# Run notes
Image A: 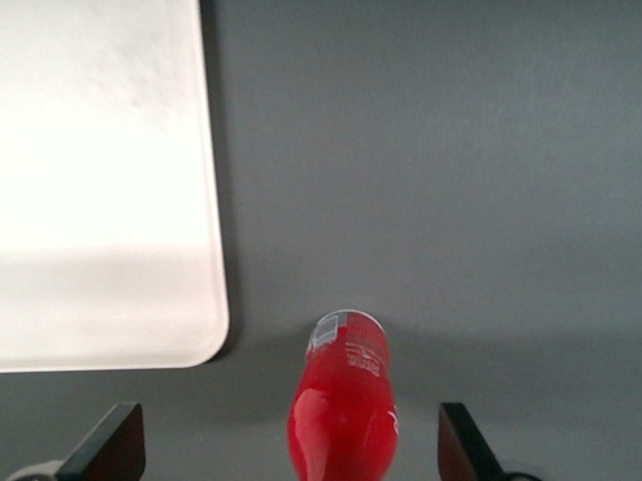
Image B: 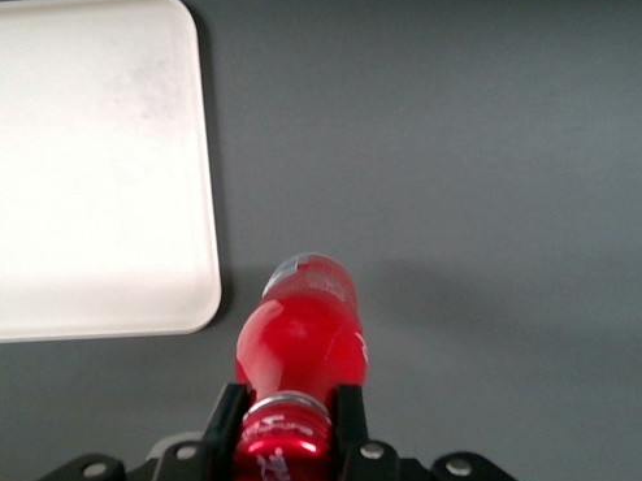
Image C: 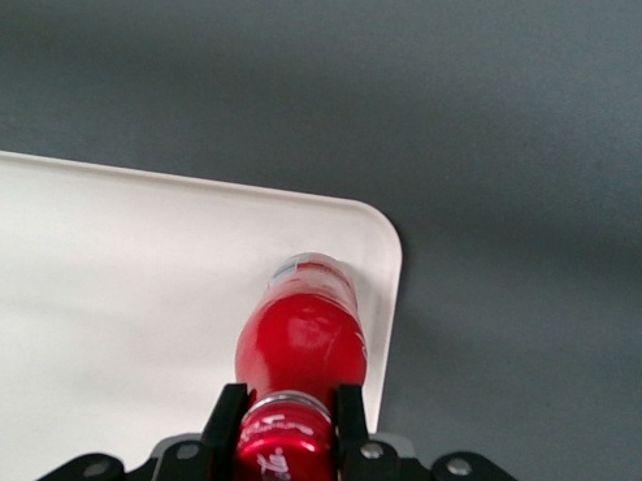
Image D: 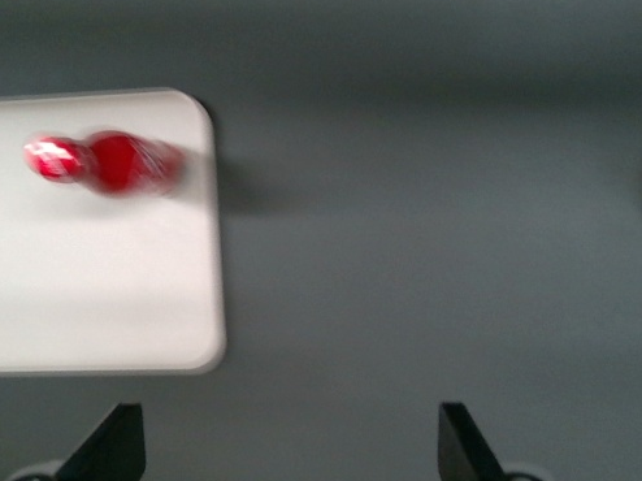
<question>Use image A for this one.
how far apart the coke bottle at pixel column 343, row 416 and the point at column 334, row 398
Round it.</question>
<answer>1 cm</answer>
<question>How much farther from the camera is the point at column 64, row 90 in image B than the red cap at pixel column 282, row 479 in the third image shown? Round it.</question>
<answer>28 cm</answer>
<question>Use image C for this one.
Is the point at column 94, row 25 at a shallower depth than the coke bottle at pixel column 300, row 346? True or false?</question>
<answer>False</answer>
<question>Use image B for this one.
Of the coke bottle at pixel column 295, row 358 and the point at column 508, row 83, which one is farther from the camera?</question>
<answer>The point at column 508, row 83</answer>
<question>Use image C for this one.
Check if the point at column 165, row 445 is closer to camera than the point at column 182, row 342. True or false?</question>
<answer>True</answer>
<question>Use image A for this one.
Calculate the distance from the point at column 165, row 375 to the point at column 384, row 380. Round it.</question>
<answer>17 cm</answer>
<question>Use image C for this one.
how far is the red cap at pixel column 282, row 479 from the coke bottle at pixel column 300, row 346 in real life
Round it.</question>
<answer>5 cm</answer>
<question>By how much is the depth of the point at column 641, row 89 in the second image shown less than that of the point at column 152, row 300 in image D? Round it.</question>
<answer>10 cm</answer>
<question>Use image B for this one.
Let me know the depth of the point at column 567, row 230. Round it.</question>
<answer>41 cm</answer>
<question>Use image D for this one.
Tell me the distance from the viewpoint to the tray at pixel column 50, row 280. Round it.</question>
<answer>49 cm</answer>
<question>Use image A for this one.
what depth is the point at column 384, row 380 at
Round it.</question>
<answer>24 cm</answer>
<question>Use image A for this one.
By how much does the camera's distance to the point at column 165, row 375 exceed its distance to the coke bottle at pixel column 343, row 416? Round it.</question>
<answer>14 cm</answer>
